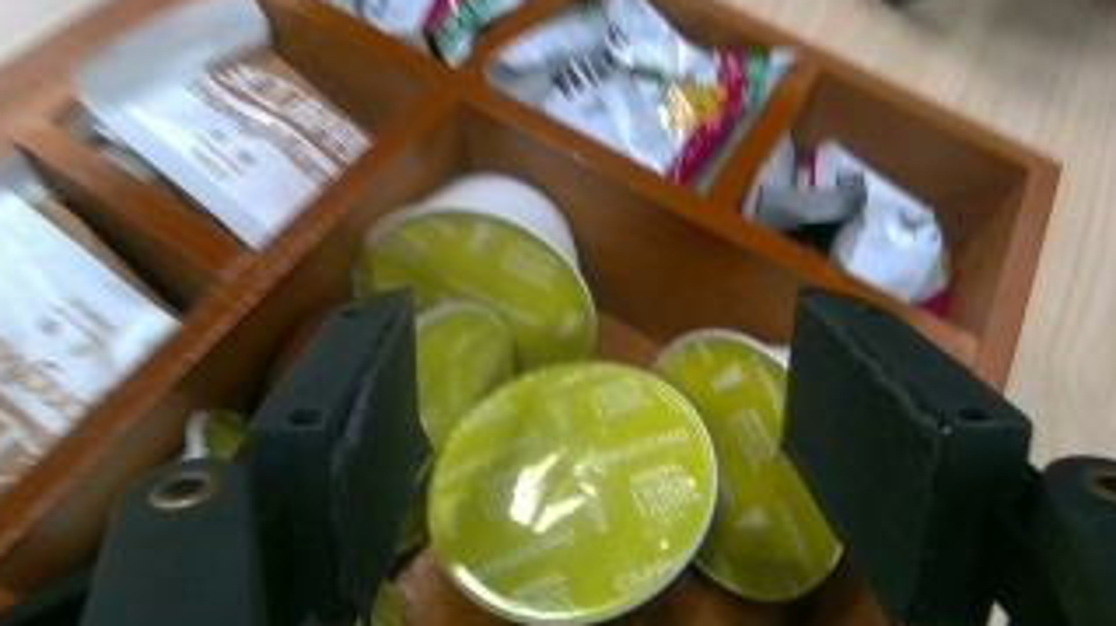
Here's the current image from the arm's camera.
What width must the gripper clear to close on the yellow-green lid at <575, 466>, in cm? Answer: Roughly 5.2 centimetres
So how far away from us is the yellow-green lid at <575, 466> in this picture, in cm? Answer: Roughly 13.8 centimetres
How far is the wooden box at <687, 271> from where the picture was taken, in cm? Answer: Roughly 16.7 centimetres
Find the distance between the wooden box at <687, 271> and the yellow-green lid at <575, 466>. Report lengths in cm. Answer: Roughly 5.4 centimetres
